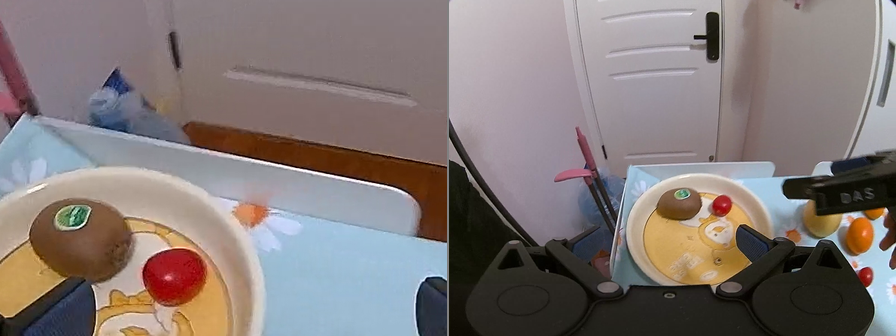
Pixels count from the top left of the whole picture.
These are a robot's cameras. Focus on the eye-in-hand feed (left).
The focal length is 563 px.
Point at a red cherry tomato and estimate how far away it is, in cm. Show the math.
Pixel: (174, 276)
Opposite edges: (145, 286), (208, 266)
Apparent span = sqrt((208 - 145)^2 + (286 - 266)^2) = 66 px
True span: about 3.6 cm
Depth = focal length * true span / apparent span = 563 * 3.6 / 66 = 30.7 cm
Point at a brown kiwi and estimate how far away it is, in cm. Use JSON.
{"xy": [80, 239], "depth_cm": 29.8}
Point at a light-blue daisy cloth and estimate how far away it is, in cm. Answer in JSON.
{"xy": [357, 276], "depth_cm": 31.3}
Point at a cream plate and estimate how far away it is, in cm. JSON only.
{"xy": [132, 182], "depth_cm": 34.3}
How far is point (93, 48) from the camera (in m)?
1.217
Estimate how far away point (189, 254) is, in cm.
30.1
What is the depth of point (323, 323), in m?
0.293
